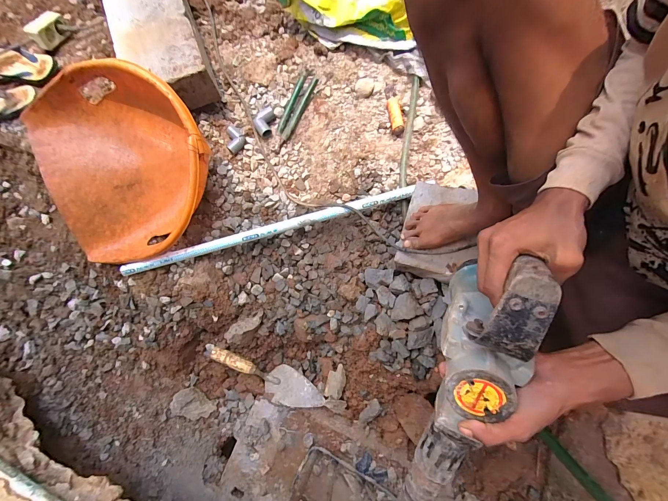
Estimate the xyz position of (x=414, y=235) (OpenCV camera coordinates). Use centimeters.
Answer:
(17.1, -3.1, 60.9)

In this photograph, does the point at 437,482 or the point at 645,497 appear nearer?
the point at 437,482

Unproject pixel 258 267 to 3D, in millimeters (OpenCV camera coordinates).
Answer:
(-197, 45, 747)

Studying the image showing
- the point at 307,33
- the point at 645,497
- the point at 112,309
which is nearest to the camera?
the point at 645,497

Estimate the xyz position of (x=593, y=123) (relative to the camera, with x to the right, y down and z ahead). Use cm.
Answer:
(28.2, -13.8, 31.3)

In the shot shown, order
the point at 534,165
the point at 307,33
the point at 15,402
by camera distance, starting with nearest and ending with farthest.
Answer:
1. the point at 534,165
2. the point at 15,402
3. the point at 307,33

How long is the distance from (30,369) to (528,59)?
1.13m

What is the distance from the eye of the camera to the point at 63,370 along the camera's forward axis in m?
0.72

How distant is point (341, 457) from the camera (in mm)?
674

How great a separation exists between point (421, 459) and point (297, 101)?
33.24 inches

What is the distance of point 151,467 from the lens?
67.5cm

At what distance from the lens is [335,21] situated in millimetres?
797

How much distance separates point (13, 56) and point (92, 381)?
97.2 cm

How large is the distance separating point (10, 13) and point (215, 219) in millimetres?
1091

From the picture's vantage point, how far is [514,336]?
0.889ft

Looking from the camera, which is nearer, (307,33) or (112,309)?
(112,309)

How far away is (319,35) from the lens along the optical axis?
0.83 meters

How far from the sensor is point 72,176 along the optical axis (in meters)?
0.67

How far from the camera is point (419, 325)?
2.065 feet

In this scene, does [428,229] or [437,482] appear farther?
[428,229]

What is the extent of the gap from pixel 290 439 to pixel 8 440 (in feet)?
1.78

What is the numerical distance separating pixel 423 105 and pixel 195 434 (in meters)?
1.05

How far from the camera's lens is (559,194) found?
29.7 cm
